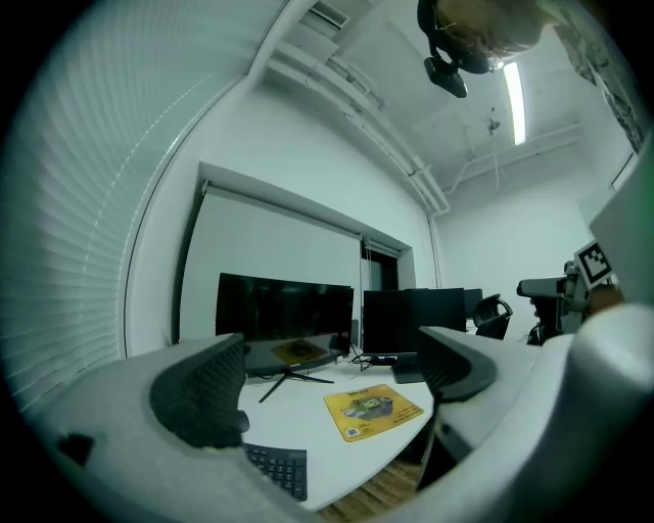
Please tell me the depth of the spot at 287,144 as seen from the camera. Give it in feet. Tell me briefly. -> About 3.1 ft.
Estimate the distance from the camera to the spot at 410,235. Give it in feet. Tell me briefly. -> 6.3 ft, roughly.
The spot at 389,393 is how far from the camera? Give it in feet. Answer in a sentence. -> Its depth is about 1.6 ft.
Does the spot at 395,149 lie farther from the camera than the spot at 441,242? -> no
I'd like the distance from the camera to the spot at 458,189. Give it in feet. Answer in a sentence. -> It's about 8.1 ft away.
What's the depth to the spot at 422,275? Give it in feet. Tell me briefly. -> 6.3 ft from the camera.
I want to know how far the spot at 395,149 is from the spot at 422,275. Give it in feet. Tell me briefly. -> 5.5 ft or so.
